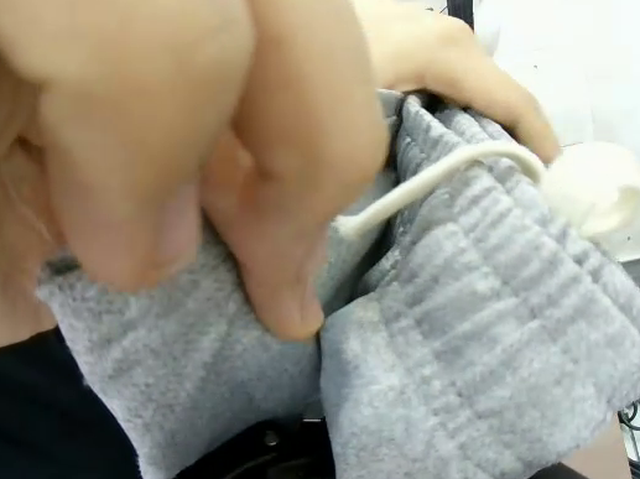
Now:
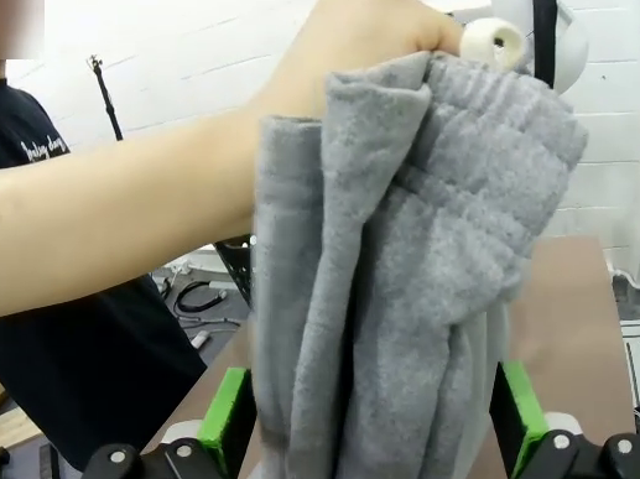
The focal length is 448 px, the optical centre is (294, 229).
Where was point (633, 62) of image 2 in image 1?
[562, 46]
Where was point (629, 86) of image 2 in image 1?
[561, 70]
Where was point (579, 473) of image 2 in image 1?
on the gripper
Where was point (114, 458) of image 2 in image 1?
on the gripper
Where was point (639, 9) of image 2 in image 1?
out of view
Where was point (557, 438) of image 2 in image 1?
on the gripper
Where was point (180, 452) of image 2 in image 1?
on the gripper
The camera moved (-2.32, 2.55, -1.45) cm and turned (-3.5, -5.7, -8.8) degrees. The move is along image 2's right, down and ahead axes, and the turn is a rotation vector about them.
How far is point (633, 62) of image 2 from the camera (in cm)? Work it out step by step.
In image 1: (562, 46)
Lens distortion: too large to triangulate
Depth ~ 121.4 cm
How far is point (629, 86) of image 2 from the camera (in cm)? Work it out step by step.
In image 1: (561, 70)
Lens distortion: too large to triangulate
Depth ~ 126.1 cm
